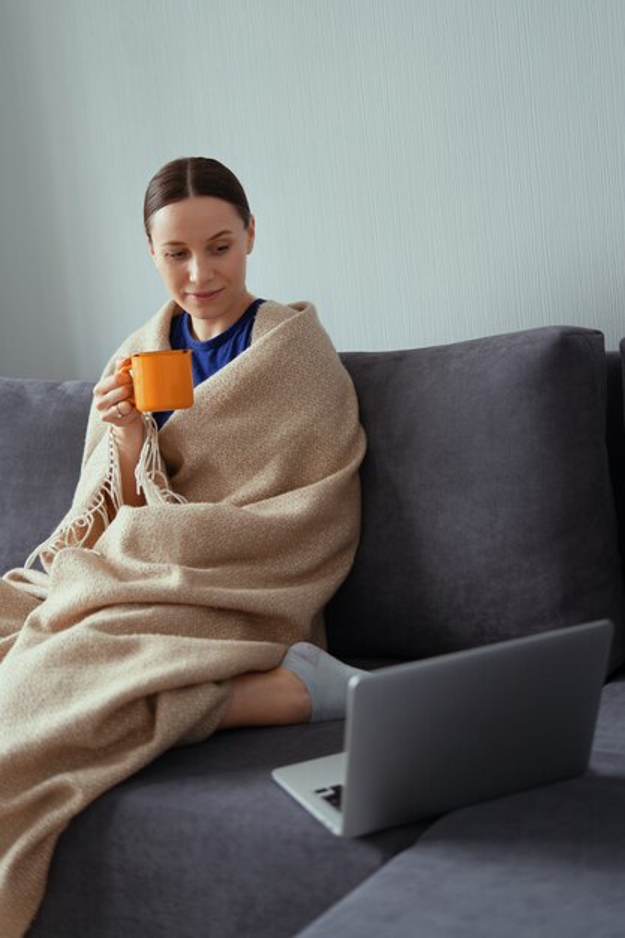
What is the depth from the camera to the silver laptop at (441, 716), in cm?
122.0
